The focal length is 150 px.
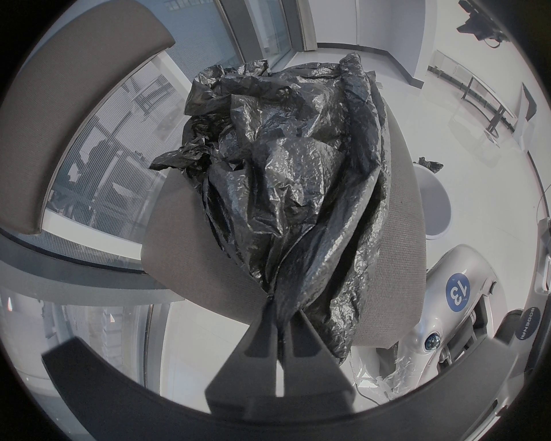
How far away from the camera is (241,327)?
1.649 feet

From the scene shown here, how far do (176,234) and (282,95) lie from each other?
0.193 meters

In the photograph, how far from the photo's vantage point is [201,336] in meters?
0.513

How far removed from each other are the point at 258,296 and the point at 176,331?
2.557ft

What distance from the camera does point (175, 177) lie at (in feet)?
0.656

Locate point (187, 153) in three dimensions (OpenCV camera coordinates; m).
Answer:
(-0.092, -0.071, 0.134)

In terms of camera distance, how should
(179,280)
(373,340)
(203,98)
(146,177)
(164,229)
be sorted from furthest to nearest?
(146,177), (164,229), (179,280), (203,98), (373,340)

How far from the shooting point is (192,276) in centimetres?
14.2

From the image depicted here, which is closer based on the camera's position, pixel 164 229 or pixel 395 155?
pixel 395 155

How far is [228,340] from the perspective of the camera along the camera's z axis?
491 millimetres

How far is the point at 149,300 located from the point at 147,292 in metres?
0.033

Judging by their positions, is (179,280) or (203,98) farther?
(179,280)

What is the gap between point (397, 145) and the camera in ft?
0.450

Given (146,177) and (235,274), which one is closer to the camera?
(235,274)

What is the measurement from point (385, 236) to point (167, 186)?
28.5 centimetres

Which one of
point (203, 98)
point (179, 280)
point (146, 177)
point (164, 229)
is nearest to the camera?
point (203, 98)

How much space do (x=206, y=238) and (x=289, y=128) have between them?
13.2 cm

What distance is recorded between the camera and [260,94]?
0.117 m

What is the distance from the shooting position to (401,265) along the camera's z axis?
0.329ft

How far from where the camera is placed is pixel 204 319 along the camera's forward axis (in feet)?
1.763

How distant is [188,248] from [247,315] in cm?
9.7

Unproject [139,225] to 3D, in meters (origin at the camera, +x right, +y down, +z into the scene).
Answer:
(-0.577, 0.019, 0.494)

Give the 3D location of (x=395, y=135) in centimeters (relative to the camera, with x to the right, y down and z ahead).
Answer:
(15.8, -11.3, 14.4)
